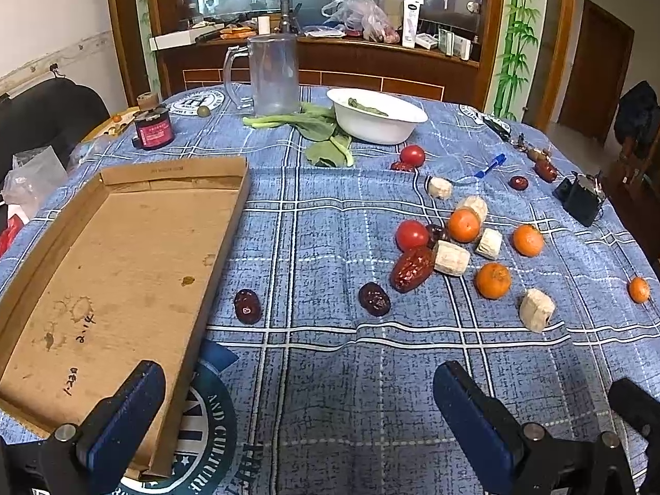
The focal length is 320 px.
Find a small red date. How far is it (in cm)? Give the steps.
Position in the image: (415, 265)
Edges: (399, 258), (425, 280)
Size in the image = sqrt((425 - 399)**2 + (280 - 258)**2) = 34 px
Physical size ~ 2.8 cm
Distance = focal length * physical size / size in the image = 320 * 2.8 / 34 = 26.4 cm
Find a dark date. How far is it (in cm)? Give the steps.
Position in the image: (374, 298)
Edges: (363, 285), (385, 314)
Size in the image = sqrt((385 - 363)**2 + (314 - 285)**2) = 36 px
Physical size ~ 2.7 cm
Distance = focal length * physical size / size in the image = 320 * 2.7 / 36 = 24.0 cm
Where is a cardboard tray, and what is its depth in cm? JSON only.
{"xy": [119, 282], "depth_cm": 25.3}
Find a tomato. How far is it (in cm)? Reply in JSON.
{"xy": [411, 235], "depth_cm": 26.4}
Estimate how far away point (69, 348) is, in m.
0.205
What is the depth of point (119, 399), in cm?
7.5
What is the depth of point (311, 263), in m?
0.270
